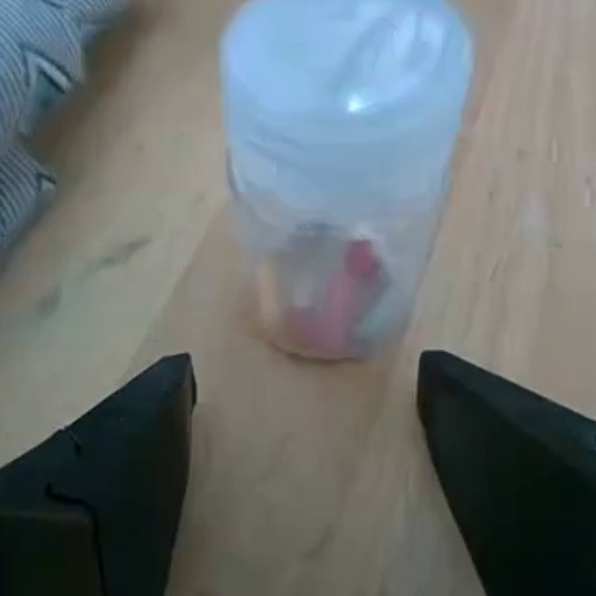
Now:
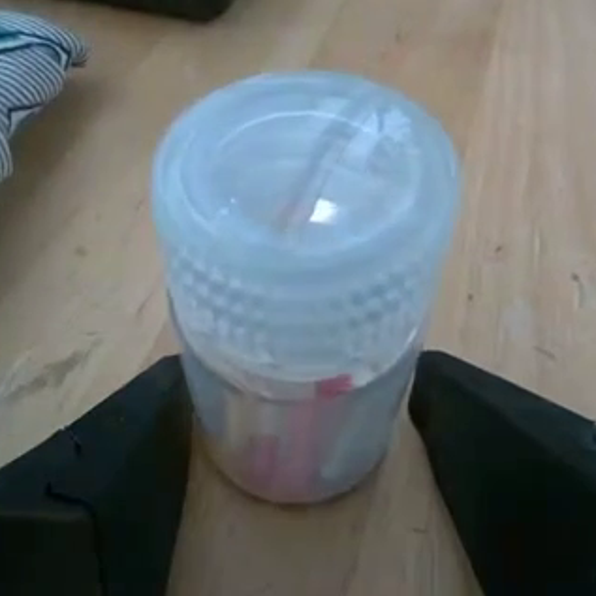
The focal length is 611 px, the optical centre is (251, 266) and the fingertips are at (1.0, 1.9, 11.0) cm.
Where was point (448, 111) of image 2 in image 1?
[481, 31]
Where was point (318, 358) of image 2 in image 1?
[351, 216]
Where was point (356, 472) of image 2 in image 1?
[378, 339]
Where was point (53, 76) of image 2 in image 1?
out of view
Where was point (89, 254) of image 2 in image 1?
[148, 152]
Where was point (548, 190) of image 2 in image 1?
[569, 103]
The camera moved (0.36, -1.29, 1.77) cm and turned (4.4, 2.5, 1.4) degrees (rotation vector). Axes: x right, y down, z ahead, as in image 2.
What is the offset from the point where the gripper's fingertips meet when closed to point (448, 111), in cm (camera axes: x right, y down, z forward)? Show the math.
Same point in image 1: (481, 31)
Lens distortion: small
Without the rotation = (481, 31) rotated by (-4.4, -2.5, -1.4) degrees = (441, 81)
Shift in y = 81 − 111 = -30 px
Pixels from centre = 81 − 266 = -185 px
Depth = (focal length × move down − pixels from centre × move ahead) / shift = (611 × (-1.29) − (-185) × 1.77) / (-30) = (-788.19 − (-327.45)) / (-30) = -460.74 / (-30) = 15.4 cm
Right of the camera = (x − centre x) × depth / focal length = (448 − 251) × 15.4 / 611 = 5.0 cm
Down from the camera = (y − centre y) × depth / focal length = (111 − 266) × 15.4 / 611 = -3.9 cm
Offset = (right, down, depth) − fingertips = (5.0, -3.9, 15.4) − (1.0, 1.9, 11.0) = (4.0, -5.8, 4.4) cm
Between the fingers? no
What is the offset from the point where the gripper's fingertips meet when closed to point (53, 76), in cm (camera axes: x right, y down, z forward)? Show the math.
Same point in image 1: out of view, so can't triangulate
Estimated depth ≈ 14.6 cm
Right of the camera = (x − centre x) × depth / focal length = (53 − 251) × 14.6 / 611 = -4.7 cm
Down from the camera = (y − centre y) × depth / focal length = (76 − 266) × 14.6 / 611 = -4.5 cm
Offset = (right, down, depth) − fingertips = (-4.7, -4.5, 14.6) − (1.0, 1.9, 11.0) = (-5.7, -6.4, 3.6) cm
Between the fingers? no
